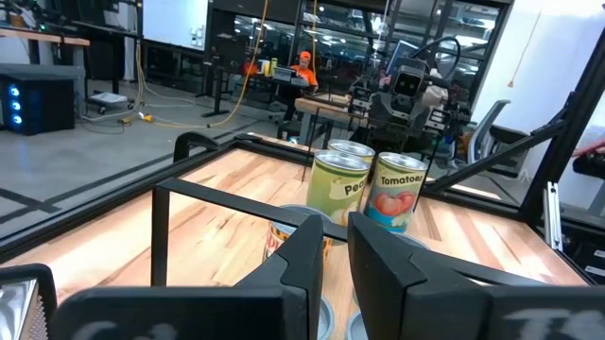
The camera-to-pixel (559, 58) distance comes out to 13.3 ft.
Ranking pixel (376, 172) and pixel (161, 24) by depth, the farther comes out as pixel (161, 24).
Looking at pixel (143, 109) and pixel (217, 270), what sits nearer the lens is pixel (217, 270).
